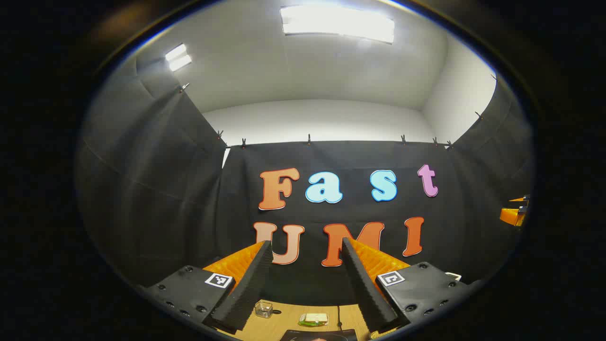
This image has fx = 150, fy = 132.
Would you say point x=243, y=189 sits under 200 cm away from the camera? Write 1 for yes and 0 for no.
1
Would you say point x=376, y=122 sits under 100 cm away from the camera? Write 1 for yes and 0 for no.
0
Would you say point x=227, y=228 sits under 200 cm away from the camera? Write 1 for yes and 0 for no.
1
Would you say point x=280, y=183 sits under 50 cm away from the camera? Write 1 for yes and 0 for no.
0
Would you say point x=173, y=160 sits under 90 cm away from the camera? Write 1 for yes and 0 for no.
1
